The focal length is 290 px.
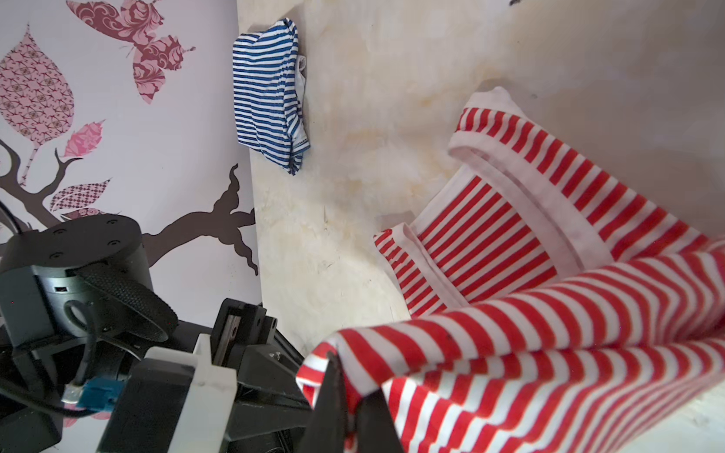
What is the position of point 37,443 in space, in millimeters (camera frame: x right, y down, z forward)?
(-215, 134, 195)

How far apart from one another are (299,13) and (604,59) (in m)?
0.357

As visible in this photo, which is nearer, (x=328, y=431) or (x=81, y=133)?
(x=328, y=431)

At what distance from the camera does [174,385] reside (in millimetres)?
133

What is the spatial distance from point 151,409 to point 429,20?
11.47 inches

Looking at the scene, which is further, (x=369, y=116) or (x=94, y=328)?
(x=369, y=116)

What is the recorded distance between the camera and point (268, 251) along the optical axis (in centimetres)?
58.8

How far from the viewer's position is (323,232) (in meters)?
0.412

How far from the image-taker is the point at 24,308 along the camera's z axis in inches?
6.78

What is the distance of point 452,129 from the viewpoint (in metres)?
0.231

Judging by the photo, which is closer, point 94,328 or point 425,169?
point 94,328

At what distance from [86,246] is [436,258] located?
0.254m

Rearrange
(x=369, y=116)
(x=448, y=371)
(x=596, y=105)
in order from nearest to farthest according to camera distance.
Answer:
(x=448, y=371) < (x=596, y=105) < (x=369, y=116)

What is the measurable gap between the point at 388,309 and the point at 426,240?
9.9 cm

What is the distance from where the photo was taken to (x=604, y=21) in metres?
0.152

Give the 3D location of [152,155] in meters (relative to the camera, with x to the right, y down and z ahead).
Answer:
(-0.414, -0.131, 0.549)

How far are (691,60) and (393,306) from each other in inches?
10.45

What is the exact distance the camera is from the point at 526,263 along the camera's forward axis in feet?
0.655

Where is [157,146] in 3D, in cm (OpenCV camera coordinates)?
(-40.7, -14.8, 55.2)

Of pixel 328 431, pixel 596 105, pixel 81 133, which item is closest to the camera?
pixel 328 431

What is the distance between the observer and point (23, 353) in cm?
17.5

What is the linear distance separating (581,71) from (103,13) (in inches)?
27.84

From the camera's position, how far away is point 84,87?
0.470m
